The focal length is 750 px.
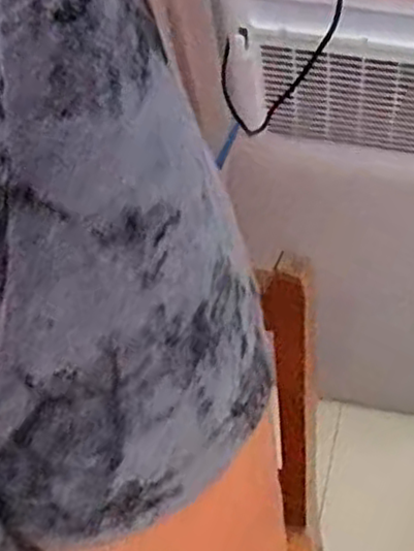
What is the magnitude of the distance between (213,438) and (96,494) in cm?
3.8

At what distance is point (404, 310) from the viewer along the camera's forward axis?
47.37 inches

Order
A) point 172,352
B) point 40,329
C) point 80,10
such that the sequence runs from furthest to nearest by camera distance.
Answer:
1. point 172,352
2. point 40,329
3. point 80,10

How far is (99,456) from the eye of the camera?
0.20 meters

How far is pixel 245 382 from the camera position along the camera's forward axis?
0.23 meters

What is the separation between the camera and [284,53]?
0.95 meters

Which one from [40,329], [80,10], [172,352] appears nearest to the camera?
[80,10]

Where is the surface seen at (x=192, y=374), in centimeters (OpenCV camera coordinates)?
(-0.4, 2.7, 21.2)

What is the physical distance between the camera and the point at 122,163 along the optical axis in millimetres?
169

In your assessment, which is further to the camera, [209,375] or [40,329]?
[209,375]

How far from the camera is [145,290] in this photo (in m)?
0.19

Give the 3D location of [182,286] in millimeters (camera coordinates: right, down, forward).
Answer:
(-6, 3, 196)

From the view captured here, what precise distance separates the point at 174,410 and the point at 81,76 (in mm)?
100

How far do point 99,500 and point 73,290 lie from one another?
0.07m

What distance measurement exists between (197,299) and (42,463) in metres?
0.06

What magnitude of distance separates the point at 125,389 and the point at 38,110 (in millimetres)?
79

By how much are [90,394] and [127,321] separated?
0.02m

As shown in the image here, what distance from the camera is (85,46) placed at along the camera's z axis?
0.15 metres

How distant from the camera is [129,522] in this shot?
0.23 m

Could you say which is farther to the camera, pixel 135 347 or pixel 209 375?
pixel 209 375

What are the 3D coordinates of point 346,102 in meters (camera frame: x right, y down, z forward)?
(0.188, -0.233, 0.992)

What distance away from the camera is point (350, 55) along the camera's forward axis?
3.036ft
